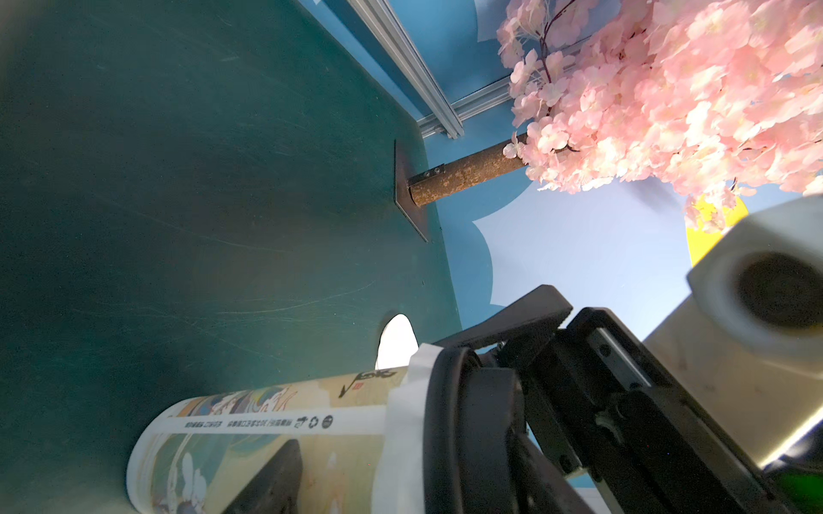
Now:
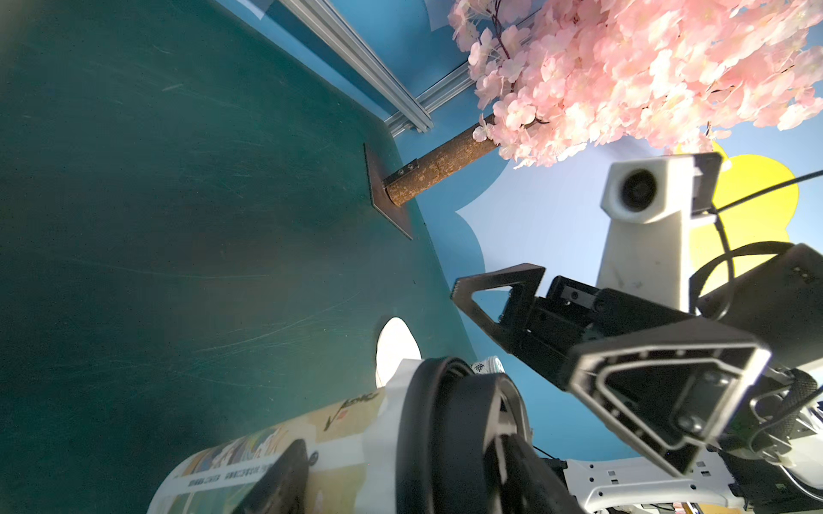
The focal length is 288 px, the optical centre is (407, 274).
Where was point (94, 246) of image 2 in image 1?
[144, 198]
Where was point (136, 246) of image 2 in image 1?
[179, 204]
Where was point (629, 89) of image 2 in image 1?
[663, 133]
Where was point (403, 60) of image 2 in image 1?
[445, 65]
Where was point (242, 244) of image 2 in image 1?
[272, 219]
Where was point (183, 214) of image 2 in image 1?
[224, 181]
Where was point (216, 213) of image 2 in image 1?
[253, 185]
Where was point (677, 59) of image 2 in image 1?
[714, 112]
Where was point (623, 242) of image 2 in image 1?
moved
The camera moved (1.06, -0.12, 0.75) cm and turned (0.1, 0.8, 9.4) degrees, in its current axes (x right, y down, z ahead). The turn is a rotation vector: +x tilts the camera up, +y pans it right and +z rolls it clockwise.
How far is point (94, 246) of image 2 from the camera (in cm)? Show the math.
Match in image 1: (144, 198)
Lens distortion: small
Without the rotation = (144, 198) rotated by (-0.1, -0.8, -9.4) degrees = (128, 242)
Disparity in x = 128 - 94 = 34 px
Pixels from centre = 128 - 407 = -279 px
Depth = (focal length × move right - pixels from centre × move ahead) / disparity = (288 × 1.06 - (-279) × 0.75) / 34 = (305.28 - (-209.25)) / 34 = 514.53 / 34 = 15.1 cm
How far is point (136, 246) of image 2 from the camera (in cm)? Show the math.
Match in image 1: (179, 204)
Lens distortion: small
Without the rotation = (179, 204) rotated by (-0.1, -0.8, -9.4) degrees = (164, 243)
Disparity in x = 164 - 136 = 28 px
Pixels from centre = 164 - 407 = -243 px
Depth = (focal length × move right - pixels from centre × move ahead) / disparity = (288 × 1.06 - (-243) × 0.75) / 28 = (305.28 - (-182.25)) / 28 = 487.53 / 28 = 17.4 cm
